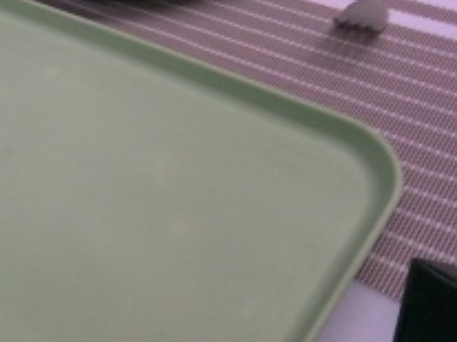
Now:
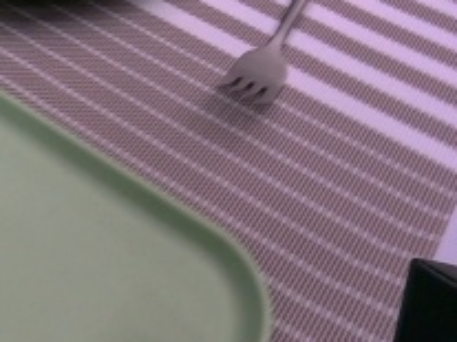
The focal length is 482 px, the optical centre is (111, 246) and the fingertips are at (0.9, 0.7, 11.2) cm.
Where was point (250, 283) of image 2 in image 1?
[382, 157]
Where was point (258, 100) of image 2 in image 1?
[365, 36]
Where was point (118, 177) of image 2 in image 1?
[254, 92]
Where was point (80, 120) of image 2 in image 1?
[219, 67]
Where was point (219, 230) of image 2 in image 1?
[349, 119]
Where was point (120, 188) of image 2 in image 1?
[261, 104]
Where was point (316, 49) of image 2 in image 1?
out of view
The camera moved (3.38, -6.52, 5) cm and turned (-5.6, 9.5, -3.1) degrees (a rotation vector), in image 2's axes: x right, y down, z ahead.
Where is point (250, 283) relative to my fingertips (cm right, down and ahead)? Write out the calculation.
Match in image 1: (382, 157)
Lens distortion: small
Without the rotation = (382, 157) rotated by (5.6, -9.5, 3.1) degrees = (295, 128)
Disparity in y = 128 − 283 = -155 px
Pixels from centre = 128 − 246 = -118 px
Depth = (focal length × move down − pixels from centre × move ahead) / disparity = (482 × (-6.52) − (-118) × 5) / (-155) = (-3142.64 − (-590)) / (-155) = -2552.64 / (-155) = 16.5 cm
Right of the camera = (x − centre x) × depth / focal length = (250 − 111) × 16.5 / 482 = 4.8 cm
Down from the camera = (y − centre y) × depth / focal length = (283 − 246) × 16.5 / 482 = 1.3 cm
Offset = (right, down, depth) − fingertips = (4.8, 1.3, 16.5) − (0.9, 0.7, 11.2) = (3.9, 0.6, 5.3) cm
Would the fingertips close on that exact spot? no
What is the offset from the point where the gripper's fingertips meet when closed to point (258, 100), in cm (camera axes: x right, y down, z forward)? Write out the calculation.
Match in image 1: (365, 36)
Lens distortion: small
Without the rotation = (365, 36) rotated by (5.6, -9.5, 3.1) degrees = (291, 7)
Disparity in y = 7 − 100 = -93 px
Pixels from centre = 7 − 246 = -239 px
Depth = (focal length × move down − pixels from centre × move ahead) / disparity = (482 × (-6.52) − (-239) × 5) / (-93) = (-3142.64 − (-1195)) / (-93) = -1947.64 / (-93) = 20.9 cm
Right of the camera = (x − centre x) × depth / focal length = (258 − 111) × 20.9 / 482 = 6.4 cm
Down from the camera = (y − centre y) × depth / focal length = (100 − 246) × 20.9 / 482 = -6.3 cm
Offset = (right, down, depth) − fingertips = (6.4, -6.3, 20.9) − (0.9, 0.7, 11.2) = (5.5, -7.0, 9.7) cm
Would the fingertips close on that exact spot? no
